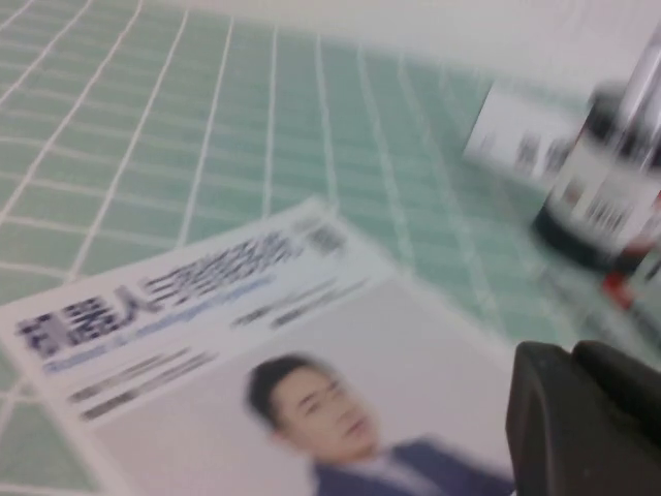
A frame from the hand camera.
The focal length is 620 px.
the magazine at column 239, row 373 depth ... 29.7 cm.
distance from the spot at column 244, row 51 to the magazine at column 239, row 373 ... 44.7 cm.
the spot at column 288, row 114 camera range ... 55.3 cm.
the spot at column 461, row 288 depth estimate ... 40.1 cm.
